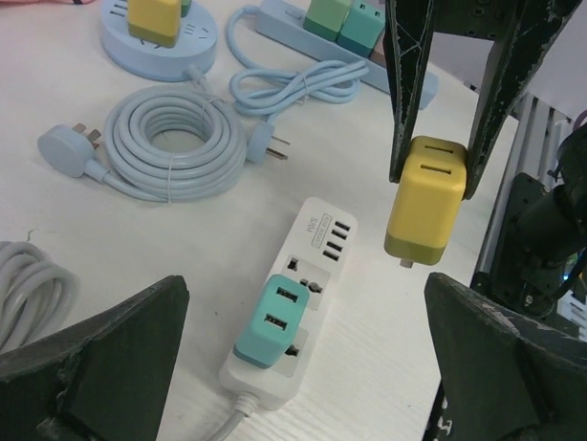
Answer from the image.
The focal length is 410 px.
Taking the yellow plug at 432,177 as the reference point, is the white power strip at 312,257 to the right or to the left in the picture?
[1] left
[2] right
1
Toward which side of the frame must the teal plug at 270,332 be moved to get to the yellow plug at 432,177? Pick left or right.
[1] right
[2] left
1
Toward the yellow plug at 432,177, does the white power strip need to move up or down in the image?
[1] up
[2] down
1
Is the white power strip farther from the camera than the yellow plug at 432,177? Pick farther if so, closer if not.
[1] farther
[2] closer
1
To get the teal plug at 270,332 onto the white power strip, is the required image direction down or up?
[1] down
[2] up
2
